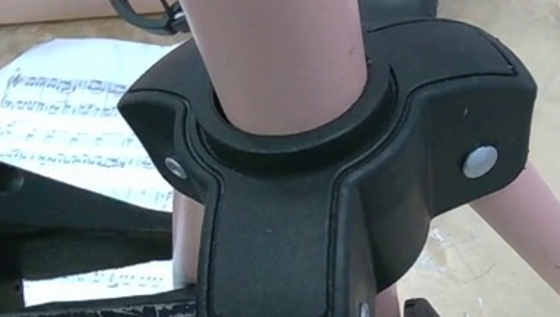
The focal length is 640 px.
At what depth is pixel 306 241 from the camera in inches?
3.39

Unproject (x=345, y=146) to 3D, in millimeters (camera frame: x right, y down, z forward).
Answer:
(9, -2, 89)

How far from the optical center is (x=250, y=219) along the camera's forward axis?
0.294 feet

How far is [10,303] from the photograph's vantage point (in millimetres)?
187

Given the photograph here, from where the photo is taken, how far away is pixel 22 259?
175 mm

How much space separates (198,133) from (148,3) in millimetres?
272

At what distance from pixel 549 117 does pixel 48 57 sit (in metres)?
0.382

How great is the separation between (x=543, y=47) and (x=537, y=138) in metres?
0.075

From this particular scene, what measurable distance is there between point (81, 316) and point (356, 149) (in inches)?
3.82

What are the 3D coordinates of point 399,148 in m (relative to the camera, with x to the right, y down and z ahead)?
(0.017, -0.001, 0.091)

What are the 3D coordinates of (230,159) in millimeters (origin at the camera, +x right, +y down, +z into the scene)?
(-7, 0, 93)

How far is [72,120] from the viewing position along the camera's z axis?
1.629ft

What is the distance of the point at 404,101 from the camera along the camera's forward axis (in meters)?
0.096

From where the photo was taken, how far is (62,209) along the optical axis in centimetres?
16.5

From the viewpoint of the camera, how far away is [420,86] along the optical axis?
0.098 meters

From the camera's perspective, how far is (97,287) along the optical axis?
39.1 cm

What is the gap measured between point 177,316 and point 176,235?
23mm

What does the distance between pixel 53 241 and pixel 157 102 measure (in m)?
0.081
